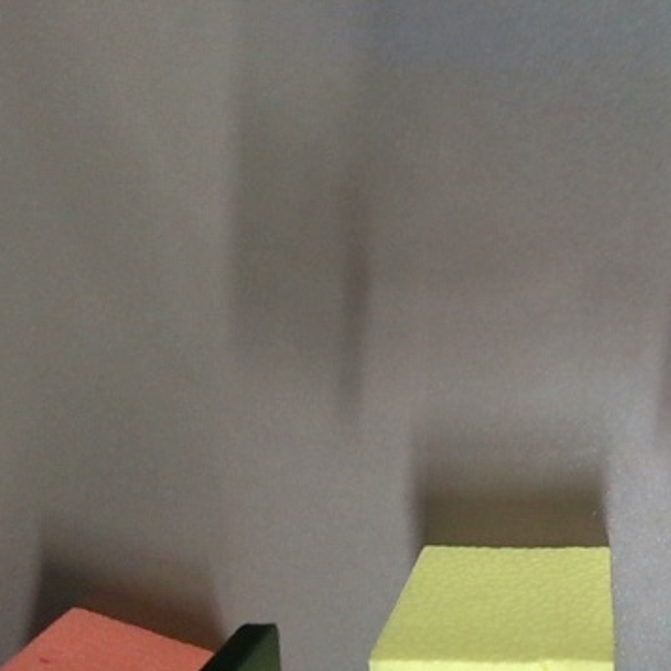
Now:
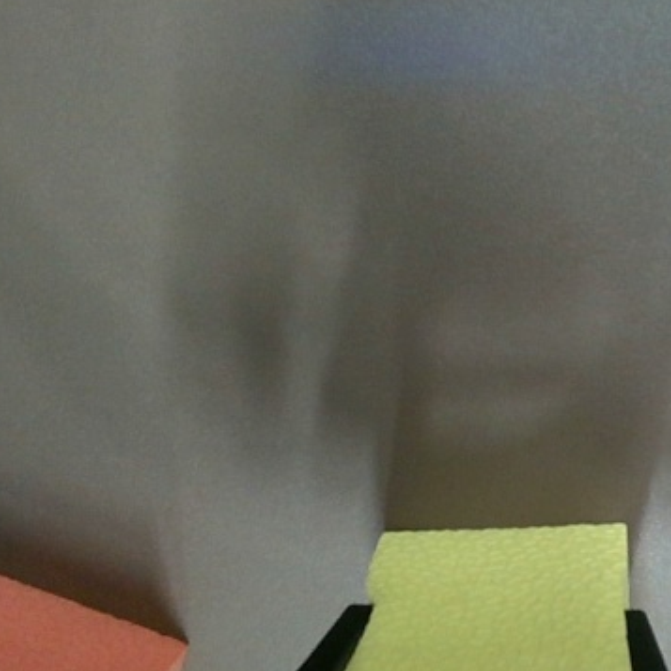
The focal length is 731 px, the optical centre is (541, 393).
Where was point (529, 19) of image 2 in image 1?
[455, 194]
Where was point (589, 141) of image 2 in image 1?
[504, 273]
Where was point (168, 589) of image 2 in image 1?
[221, 616]
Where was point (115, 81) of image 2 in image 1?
[172, 252]
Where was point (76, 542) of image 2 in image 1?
[151, 583]
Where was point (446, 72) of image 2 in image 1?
[401, 232]
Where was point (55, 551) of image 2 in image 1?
[136, 592]
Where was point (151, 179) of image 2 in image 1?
[199, 317]
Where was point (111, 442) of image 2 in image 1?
[176, 506]
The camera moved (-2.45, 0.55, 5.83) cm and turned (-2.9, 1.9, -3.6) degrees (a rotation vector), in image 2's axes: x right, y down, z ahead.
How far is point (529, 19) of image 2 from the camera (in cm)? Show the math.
In image 1: (455, 194)
Lens distortion: small
Without the rotation = (455, 194) rotated by (2.9, -1.9, 3.6) degrees = (443, 147)
Shift in y = 147 - 19 = 128 px
Pixels from centre = 147 - 393 = -246 px
Depth = (focal length * move down - pixels from centre * move ahead) / shift = (731 * 0.55 - (-246) * 5.83) / 128 = (402.05 - (-1434.18)) / 128 = 1836.23 / 128 = 14.3 cm
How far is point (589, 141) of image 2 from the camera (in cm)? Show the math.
In image 1: (504, 273)
Lens distortion: small
Without the rotation = (504, 273) rotated by (2.9, -1.9, 3.6) degrees = (488, 231)
Shift in x = 488 - 589 = -101 px
Pixels from centre = 488 - 541 = -53 px
Depth = (focal length * move right - pixels from centre * move ahead) / shift = (731 * (-2.45) - (-53) * 5.83) / (-101) = (-1790.95 - (-308.99)) / (-101) = -1481.96 / (-101) = 14.7 cm
